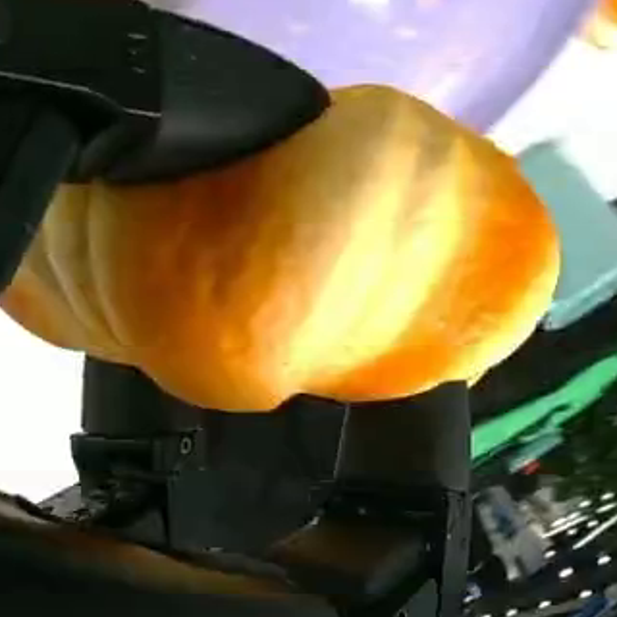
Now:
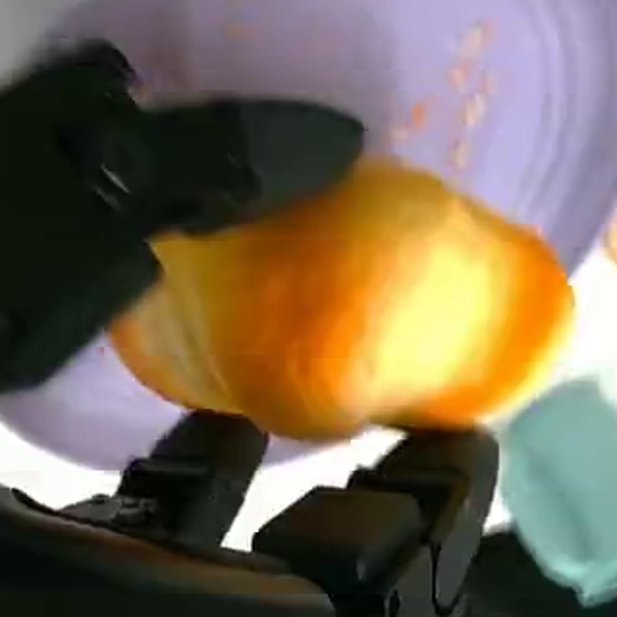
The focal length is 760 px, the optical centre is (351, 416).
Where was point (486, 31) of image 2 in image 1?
out of view
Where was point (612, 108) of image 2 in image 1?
out of view
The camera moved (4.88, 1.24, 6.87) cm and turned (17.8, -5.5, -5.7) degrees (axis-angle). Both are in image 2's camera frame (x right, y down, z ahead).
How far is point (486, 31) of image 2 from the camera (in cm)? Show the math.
In image 1: out of view, so can't triangulate
Depth by eye ≈ 18.4 cm
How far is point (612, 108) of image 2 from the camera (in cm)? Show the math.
In image 1: out of view, so can't triangulate
Depth by eye ≈ 21.4 cm
